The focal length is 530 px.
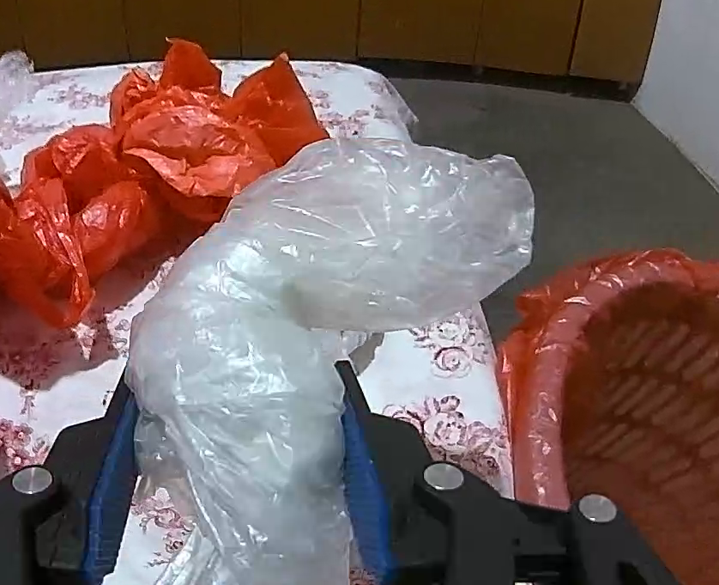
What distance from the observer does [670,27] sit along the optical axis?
155.0cm

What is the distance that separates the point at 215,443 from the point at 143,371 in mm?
22

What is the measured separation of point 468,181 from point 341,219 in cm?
3.2

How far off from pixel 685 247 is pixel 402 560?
1452mm

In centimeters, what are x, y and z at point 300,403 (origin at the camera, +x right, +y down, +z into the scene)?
(-1.0, 2.0, 9.6)

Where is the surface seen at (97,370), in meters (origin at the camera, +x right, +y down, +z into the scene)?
(-0.109, 0.035, 0.204)

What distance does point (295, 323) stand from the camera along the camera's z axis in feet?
0.36

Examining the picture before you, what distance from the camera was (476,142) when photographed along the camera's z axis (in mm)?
1441

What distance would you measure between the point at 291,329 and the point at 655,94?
2.15 metres

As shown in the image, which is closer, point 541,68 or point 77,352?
point 77,352

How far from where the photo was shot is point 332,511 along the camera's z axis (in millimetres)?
100

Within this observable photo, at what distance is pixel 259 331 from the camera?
0.10 meters

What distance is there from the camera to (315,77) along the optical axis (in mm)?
437

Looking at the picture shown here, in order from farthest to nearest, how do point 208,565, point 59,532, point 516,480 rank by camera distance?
point 516,480
point 208,565
point 59,532

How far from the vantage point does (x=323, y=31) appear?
1.55 meters

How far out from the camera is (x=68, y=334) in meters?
0.21

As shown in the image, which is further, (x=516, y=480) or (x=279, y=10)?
(x=279, y=10)

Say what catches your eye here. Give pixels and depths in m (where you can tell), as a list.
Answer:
- crumpled bag [145,185]: 0.239 m
- plastic bag [267,374]: 0.096 m
- basket [696,460]
